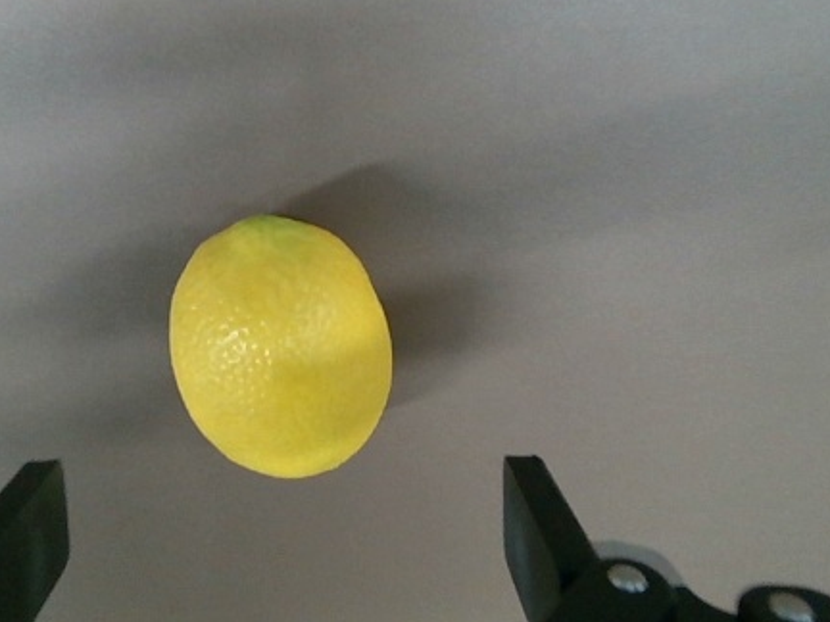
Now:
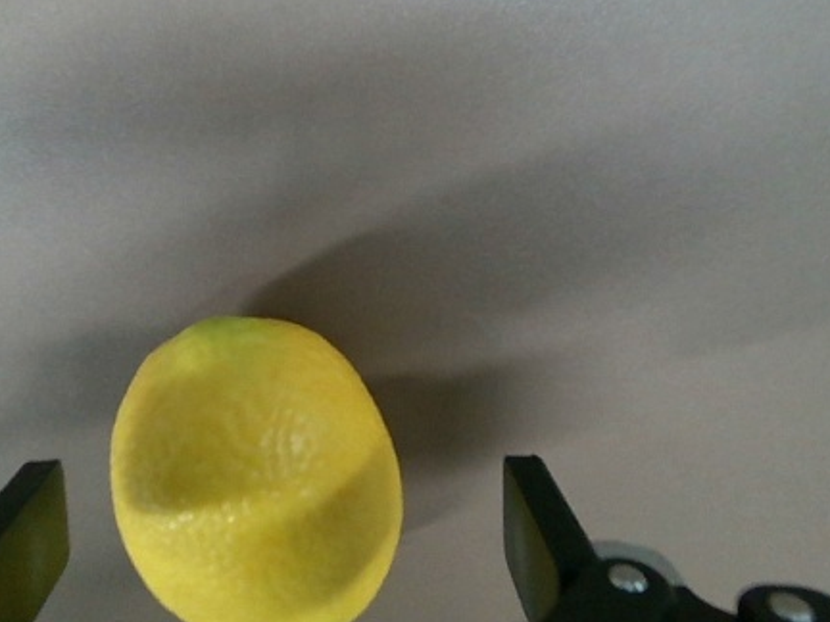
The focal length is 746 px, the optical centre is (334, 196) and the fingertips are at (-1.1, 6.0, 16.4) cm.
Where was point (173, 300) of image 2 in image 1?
[216, 205]
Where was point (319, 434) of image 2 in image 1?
[338, 308]
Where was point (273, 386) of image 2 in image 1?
[305, 269]
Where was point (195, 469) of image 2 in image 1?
[242, 325]
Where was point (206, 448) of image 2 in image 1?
[251, 310]
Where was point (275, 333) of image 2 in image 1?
[307, 230]
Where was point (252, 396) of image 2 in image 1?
[289, 274]
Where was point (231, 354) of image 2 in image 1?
[274, 242]
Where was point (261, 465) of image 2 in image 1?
[294, 325]
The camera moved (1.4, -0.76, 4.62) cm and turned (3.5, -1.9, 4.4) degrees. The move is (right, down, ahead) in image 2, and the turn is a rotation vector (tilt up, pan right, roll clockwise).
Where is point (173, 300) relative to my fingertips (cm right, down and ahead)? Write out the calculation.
In image 1: (216, 205)
Lens distortion: small
Without the rotation = (216, 205) rotated by (-3.5, 1.9, -4.4) degrees = (244, 259)
Shift in x = 244 - 173 = 71 px
Pixels from centre = 244 - 334 = -90 px
Depth = (focal length * move right - pixels from centre * move ahead) / shift = (746 * 1.4 - (-90) * 4.62) / 71 = (1044.4 - (-415.8)) / 71 = 1460.2 / 71 = 20.6 cm
Right of the camera = (x - centre x) * depth / focal length = (173 - 334) * 20.6 / 746 = -4.4 cm
Down from the camera = (y - centre y) * depth / focal length = (300 - 196) * 20.6 / 746 = 2.9 cm
From the fingertips = (right, down, depth) - fingertips = (-4.4, 2.9, 20.6) - (-1.1, 6.0, 16.4) = (-3.3, -3.1, 4.2) cm
Between the fingers? no
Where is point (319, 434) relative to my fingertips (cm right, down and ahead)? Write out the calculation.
In image 1: (338, 308)
Lens distortion: small
Without the rotation = (338, 308) rotated by (-3.5, 1.9, -4.4) degrees = (373, 354)
Shift in y = 354 - 434 = -80 px
Pixels from centre = 354 - 196 = 158 px
Depth = (focal length * move down - pixels from centre * move ahead) / shift = (746 * (-0.76) - 158 * 4.62) / (-80) = (-566.96 - 729.96) / (-80) = -1296.92 / (-80) = 16.2 cm
Right of the camera = (x - centre x) * depth / focal length = (319 - 334) * 16.2 / 746 = -0.3 cm
Down from the camera = (y - centre y) * depth / focal length = (434 - 196) * 16.2 / 746 = 5.2 cm
From the fingertips = (right, down, depth) - fingertips = (-0.3, 5.2, 16.2) - (-1.1, 6.0, 16.4) = (0.8, -0.8, -0.2) cm
Between the fingers? yes
